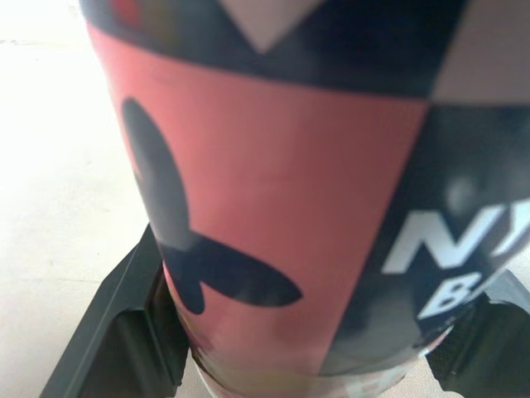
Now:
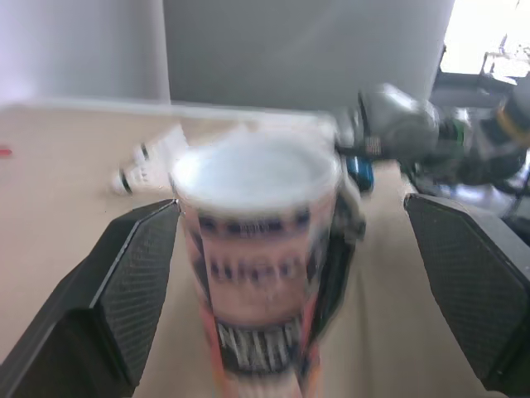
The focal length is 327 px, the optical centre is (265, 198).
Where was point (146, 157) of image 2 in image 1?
out of view
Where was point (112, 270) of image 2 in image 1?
on the gripper
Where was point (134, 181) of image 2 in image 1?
out of view
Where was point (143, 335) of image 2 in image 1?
on the gripper
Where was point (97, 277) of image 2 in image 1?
on the gripper
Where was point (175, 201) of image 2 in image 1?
moved
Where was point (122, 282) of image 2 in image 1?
on the gripper
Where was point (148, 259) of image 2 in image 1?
on the gripper
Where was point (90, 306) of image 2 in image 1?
on the gripper
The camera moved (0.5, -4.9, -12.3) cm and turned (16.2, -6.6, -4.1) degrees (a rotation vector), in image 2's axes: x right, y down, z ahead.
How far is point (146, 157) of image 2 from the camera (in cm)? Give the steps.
Match in image 1: out of view, so can't triangulate
Estimated depth ≈ 42.7 cm
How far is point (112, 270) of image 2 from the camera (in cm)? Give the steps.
Match in image 1: it moves with the camera, so can't triangulate
Estimated depth ≈ 6.1 cm
